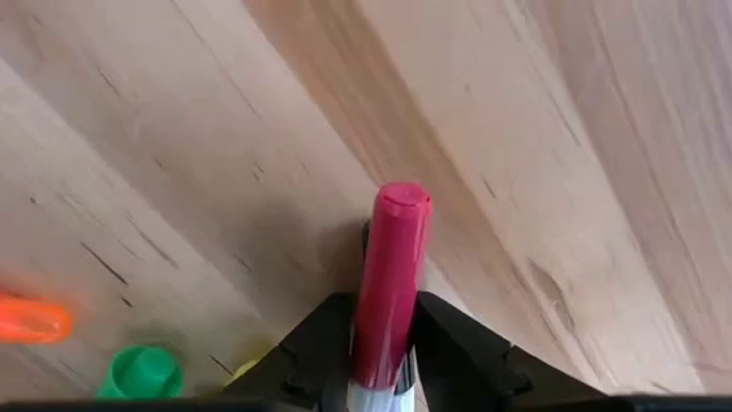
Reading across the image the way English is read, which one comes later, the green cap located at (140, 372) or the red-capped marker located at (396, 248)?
the red-capped marker
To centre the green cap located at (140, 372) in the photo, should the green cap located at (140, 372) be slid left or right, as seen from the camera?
right
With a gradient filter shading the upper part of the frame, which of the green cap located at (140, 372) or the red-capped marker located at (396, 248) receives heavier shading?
the red-capped marker
